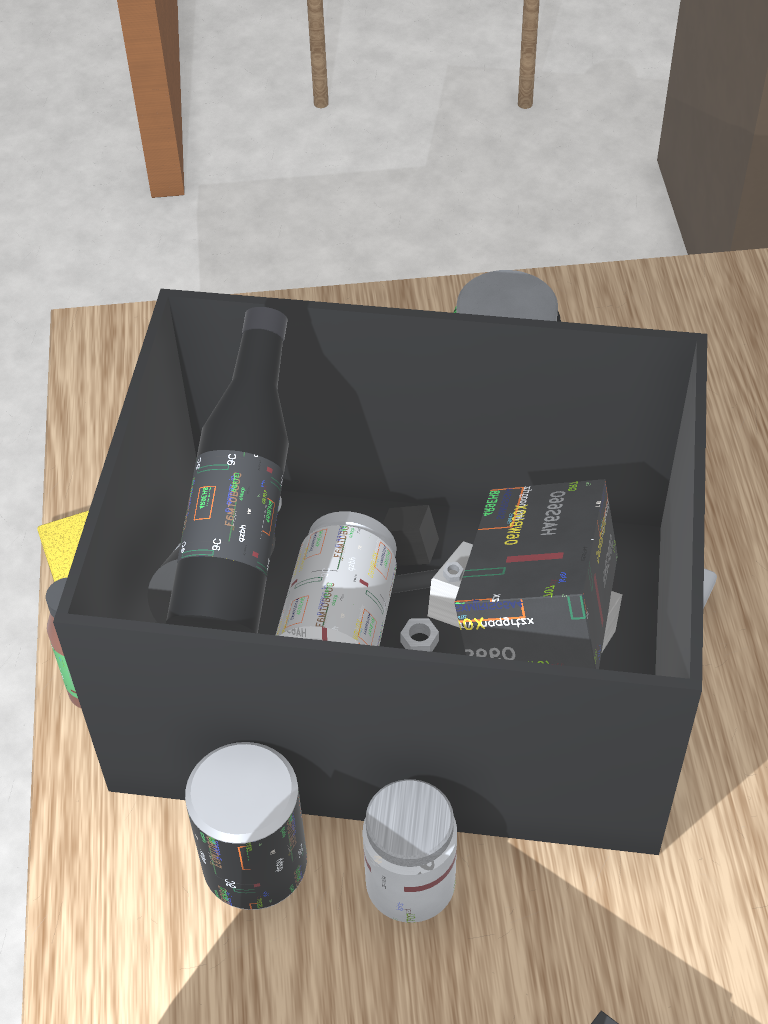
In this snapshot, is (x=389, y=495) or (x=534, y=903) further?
(x=389, y=495)

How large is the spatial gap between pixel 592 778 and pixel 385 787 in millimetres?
137

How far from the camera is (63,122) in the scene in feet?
9.57

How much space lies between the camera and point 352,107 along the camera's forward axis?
2927 mm

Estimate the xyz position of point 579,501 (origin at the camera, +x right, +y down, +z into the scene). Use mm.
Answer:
(141, -8, 1133)

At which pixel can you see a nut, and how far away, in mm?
[453,567], 1138 mm

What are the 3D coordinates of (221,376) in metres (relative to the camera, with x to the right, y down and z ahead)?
(-0.126, -0.105, 1.219)

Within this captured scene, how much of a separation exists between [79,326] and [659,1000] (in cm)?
79.0

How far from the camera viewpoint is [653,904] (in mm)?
1089

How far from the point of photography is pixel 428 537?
1249mm

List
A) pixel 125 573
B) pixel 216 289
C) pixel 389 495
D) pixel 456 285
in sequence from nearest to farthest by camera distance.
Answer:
pixel 125 573
pixel 389 495
pixel 456 285
pixel 216 289

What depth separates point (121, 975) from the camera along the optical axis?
3.494ft

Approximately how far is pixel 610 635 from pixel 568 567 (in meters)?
0.11

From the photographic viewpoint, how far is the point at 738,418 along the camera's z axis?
4.477ft

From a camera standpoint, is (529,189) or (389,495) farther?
(529,189)

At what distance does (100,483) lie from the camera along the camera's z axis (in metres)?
1.05

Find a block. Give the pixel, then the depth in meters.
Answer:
[412,534], 1.234 meters

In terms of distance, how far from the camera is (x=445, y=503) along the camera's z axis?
1.30 meters

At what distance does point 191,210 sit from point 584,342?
1740 millimetres
